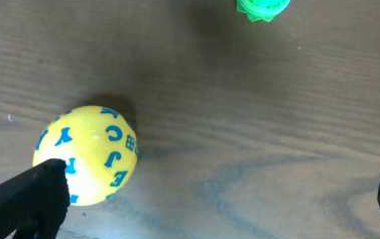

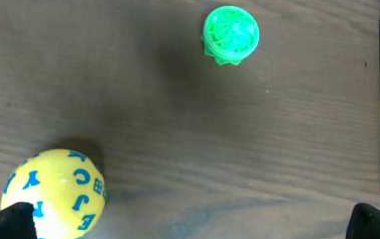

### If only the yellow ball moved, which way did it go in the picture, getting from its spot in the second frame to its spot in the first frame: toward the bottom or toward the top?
toward the top

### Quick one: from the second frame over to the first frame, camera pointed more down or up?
down

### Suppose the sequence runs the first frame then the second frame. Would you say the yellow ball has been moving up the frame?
no

